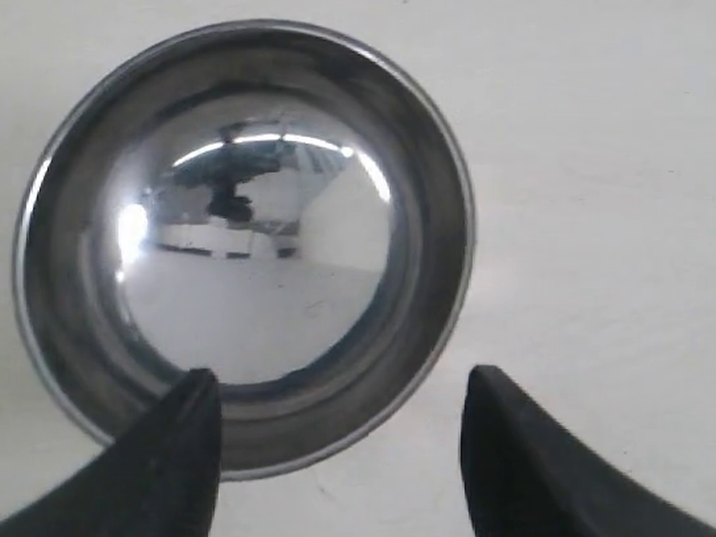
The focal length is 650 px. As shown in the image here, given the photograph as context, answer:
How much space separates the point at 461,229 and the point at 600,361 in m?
0.081

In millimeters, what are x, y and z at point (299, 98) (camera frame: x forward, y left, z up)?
(226, 21, 60)

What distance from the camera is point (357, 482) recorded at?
239mm

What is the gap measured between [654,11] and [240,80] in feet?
0.573

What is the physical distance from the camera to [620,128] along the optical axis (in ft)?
0.849

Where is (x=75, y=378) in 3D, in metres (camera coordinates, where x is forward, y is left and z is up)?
(0.194, 0.084, -0.032)

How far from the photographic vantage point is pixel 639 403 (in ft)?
0.777

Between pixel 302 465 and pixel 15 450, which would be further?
pixel 15 450

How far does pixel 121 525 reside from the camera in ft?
0.231

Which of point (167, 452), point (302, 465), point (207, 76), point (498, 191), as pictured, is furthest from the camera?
point (498, 191)

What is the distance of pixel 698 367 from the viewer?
23.8cm

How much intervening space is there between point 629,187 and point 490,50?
0.261 ft

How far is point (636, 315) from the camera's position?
243 mm

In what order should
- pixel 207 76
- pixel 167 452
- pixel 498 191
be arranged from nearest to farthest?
pixel 167 452 → pixel 207 76 → pixel 498 191

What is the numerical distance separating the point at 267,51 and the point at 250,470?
5.21 inches

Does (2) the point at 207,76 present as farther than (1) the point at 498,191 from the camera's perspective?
No

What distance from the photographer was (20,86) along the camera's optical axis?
0.931ft

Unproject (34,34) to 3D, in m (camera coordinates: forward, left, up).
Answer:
(0.289, 0.146, 0.106)

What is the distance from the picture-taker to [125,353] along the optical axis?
8.49 inches

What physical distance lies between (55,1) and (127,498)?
0.285 metres

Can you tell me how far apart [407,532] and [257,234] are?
123 millimetres

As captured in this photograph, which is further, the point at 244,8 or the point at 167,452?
the point at 244,8

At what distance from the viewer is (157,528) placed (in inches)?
3.26
